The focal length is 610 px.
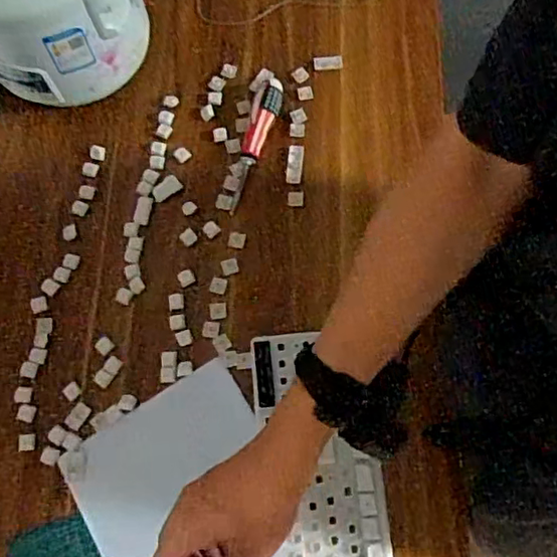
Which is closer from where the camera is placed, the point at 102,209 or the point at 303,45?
the point at 102,209

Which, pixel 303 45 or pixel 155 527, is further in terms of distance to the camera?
pixel 303 45

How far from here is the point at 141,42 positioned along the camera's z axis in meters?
0.76

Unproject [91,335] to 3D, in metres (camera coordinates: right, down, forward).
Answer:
(-0.220, 0.067, 0.729)

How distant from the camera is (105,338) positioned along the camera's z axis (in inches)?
28.64

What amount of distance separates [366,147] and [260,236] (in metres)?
0.19

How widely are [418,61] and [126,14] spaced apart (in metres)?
0.41

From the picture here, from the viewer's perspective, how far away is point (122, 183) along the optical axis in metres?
0.79

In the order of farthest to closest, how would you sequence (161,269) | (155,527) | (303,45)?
(303,45)
(161,269)
(155,527)

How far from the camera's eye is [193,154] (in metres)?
0.79

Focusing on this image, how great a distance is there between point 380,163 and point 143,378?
39.9cm

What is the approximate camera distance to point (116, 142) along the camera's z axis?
31.81 inches

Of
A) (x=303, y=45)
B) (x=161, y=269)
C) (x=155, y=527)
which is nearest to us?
(x=155, y=527)

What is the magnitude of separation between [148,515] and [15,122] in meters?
0.53

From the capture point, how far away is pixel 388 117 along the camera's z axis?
2.640ft

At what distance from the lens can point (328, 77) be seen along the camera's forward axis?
32.06 inches

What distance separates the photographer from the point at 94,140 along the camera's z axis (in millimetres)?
808

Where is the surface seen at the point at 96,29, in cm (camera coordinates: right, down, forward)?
(-21.2, -28.9, 69.5)

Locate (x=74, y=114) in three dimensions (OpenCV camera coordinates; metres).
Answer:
(-0.275, -0.222, 0.814)

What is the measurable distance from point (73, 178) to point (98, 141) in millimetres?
63

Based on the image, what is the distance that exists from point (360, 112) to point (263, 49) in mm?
187

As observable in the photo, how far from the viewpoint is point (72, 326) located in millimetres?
735

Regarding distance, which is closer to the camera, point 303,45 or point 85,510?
point 85,510
